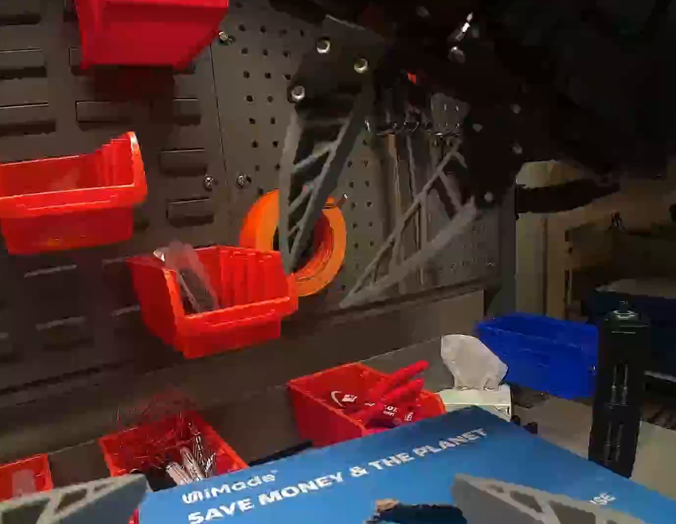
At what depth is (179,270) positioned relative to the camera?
371mm

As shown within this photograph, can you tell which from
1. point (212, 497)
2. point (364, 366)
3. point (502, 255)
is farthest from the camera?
point (502, 255)

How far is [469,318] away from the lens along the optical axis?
0.774 meters

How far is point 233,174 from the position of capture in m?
0.528

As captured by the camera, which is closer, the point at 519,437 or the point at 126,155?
the point at 519,437

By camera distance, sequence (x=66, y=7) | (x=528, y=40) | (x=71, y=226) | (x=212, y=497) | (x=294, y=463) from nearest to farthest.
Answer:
1. (x=528, y=40)
2. (x=212, y=497)
3. (x=294, y=463)
4. (x=71, y=226)
5. (x=66, y=7)

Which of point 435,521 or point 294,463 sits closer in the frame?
point 435,521

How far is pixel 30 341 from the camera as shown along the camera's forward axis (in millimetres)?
408

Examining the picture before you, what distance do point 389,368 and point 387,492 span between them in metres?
0.461

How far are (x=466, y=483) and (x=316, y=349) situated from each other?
0.502 meters

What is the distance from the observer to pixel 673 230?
3.819 ft

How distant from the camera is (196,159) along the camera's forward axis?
503 mm

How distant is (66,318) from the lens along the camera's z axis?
42.7cm

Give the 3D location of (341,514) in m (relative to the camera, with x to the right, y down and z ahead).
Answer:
(0.003, 0.092, 0.163)

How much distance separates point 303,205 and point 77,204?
180 millimetres

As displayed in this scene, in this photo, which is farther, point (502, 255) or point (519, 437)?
point (502, 255)

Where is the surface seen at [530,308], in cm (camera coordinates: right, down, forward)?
(42.8, 9.5, 106.0)

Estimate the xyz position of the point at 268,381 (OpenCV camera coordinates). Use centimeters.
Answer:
(-8.0, 13.9, 55.5)

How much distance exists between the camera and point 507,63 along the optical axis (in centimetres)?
16.1

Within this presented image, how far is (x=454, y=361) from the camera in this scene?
2.260ft

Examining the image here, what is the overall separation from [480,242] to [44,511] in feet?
2.474

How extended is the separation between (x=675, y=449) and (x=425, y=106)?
22.63 inches

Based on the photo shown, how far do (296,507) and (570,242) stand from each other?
1037 mm
